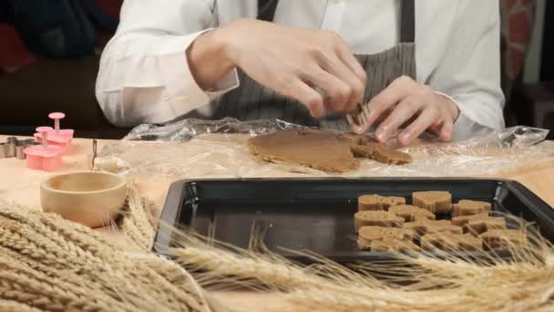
Input: Is the small wooden bowl at (x=85, y=196) located more distant from the camera compared to the pink plunger cutter at (x=44, y=153)? Answer yes or no.
Output: no
Input: I need to know: is the surface at (x=302, y=85) over 0.6 m from the camera? Answer yes or no.
Output: yes
Input: Where along the depth axis is the surface at (x=316, y=159), counting from the camera?
Output: approximately 1.40 m
Input: Guess how far the surface at (x=423, y=226) is from the lens.
Output: approximately 1.12 m
